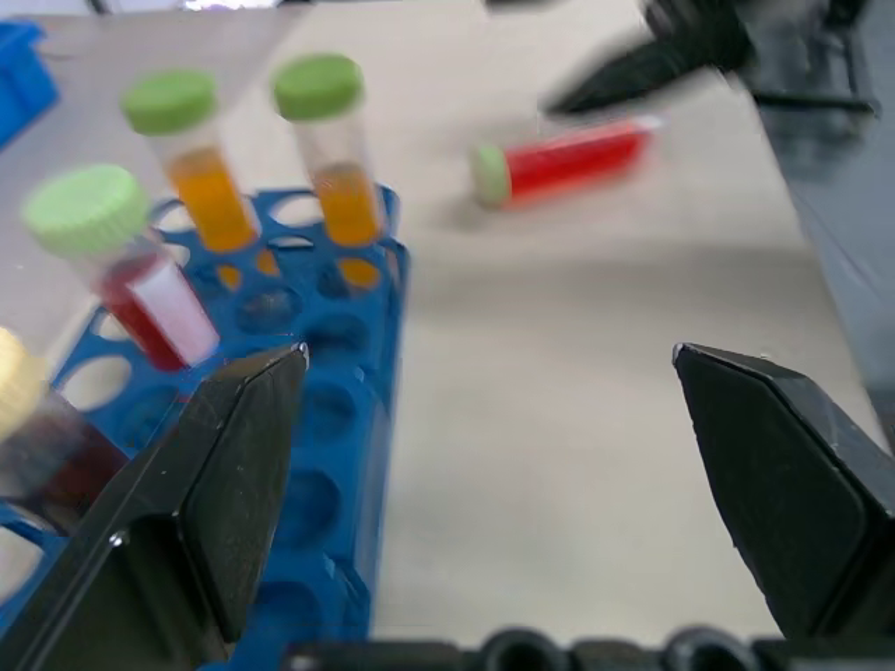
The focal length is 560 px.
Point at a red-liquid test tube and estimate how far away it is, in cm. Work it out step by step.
Location: (518, 175)
Endpoints: (475, 180), (643, 149)
Span in pixels = sqrt((643 - 475)^2 + (180 - 149)^2) = 171 px
Actual span: about 10.6 cm
Depth = focal length * actual span / span in pixels = 560 * 10.6 / 171 = 34.7 cm
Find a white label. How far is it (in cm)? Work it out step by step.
Location: (162, 292)
Endpoints: (158, 327), (196, 298)
Span in pixels = sqrt((196 - 158)^2 + (327 - 298)^2) = 48 px
Actual span: about 1.7 cm
Depth = focal length * actual span / span in pixels = 560 * 1.7 / 48 = 19.8 cm
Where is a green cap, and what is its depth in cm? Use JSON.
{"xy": [88, 210], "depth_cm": 16.2}
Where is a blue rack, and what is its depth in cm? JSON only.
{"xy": [318, 583], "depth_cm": 16.1}
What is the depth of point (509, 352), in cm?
26.0
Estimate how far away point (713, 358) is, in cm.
8.8
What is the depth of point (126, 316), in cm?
19.3
